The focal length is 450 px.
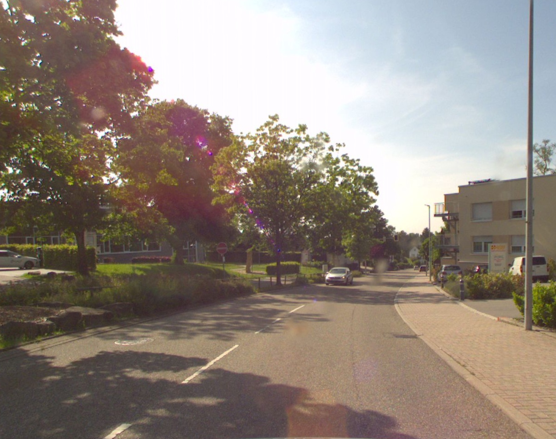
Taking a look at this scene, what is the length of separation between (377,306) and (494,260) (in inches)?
412

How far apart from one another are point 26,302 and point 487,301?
16.4 meters

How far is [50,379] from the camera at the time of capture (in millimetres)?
6140

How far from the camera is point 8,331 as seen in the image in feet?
28.6

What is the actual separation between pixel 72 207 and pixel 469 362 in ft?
77.9

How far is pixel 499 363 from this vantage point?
260 inches

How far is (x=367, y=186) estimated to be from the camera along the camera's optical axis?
46157 millimetres

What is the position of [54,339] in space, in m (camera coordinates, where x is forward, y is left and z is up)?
(9.26, 4.69, -2.50)

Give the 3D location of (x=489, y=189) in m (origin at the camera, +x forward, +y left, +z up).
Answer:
(38.84, -18.42, 2.48)

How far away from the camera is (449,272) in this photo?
36395 mm

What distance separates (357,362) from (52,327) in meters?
6.83

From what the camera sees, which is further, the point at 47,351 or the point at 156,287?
the point at 156,287

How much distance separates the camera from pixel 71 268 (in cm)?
3546

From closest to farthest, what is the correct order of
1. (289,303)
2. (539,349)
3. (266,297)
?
(539,349) < (289,303) < (266,297)

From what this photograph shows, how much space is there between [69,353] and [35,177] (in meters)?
19.6

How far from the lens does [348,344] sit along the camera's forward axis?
28.1ft

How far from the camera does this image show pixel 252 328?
36.3 feet

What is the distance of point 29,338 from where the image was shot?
29.3ft

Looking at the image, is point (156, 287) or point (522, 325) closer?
point (522, 325)

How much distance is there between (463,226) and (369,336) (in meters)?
34.7

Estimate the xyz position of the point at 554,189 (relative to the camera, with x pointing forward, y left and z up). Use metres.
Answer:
(34.35, -21.37, 2.17)

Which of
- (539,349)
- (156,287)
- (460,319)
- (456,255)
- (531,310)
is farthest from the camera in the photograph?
(456,255)

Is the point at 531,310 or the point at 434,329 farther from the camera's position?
the point at 434,329
